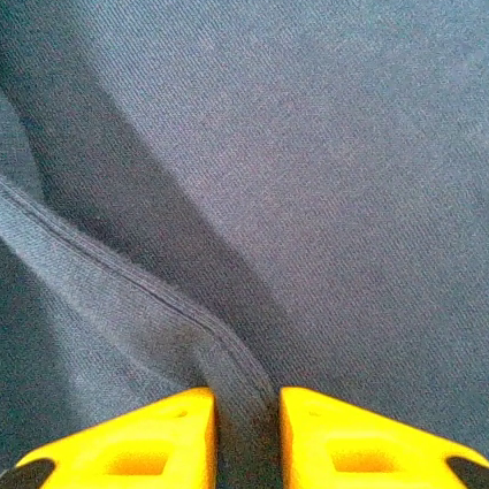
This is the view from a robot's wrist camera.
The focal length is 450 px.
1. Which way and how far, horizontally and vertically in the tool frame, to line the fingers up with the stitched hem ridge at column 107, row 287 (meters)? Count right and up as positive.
[-0.027, 0.027]
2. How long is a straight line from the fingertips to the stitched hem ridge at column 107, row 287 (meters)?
0.038
